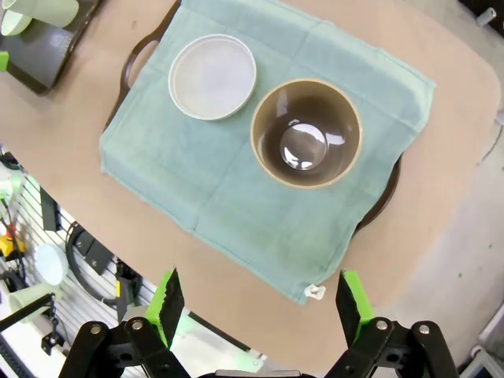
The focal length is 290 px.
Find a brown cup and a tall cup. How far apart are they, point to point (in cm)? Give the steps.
Brown cup: at (305, 130), depth ~ 34.6 cm
Tall cup: at (58, 13), depth ~ 36.5 cm
Difference across the image ~ 50.7 cm
Depth difference = 36.5 - 34.6 = 1.9 cm
Straight-line distance = sqrt(difference across the image**2 + depth difference**2) = sqrt(50.7**2 + 1.9**2) = 50.7 cm
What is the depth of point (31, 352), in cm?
64.6
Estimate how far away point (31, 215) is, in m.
0.65
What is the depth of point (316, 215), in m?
0.38
